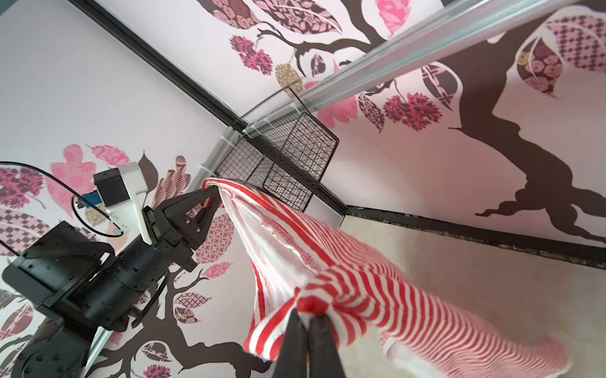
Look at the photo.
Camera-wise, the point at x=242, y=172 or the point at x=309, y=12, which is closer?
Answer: The point at x=309, y=12 is the nearer one.
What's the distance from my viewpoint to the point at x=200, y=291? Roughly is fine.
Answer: Looks like 75 cm.
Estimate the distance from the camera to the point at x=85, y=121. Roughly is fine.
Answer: 60 cm or so.
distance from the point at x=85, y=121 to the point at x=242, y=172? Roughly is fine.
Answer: I'd say 37 cm.
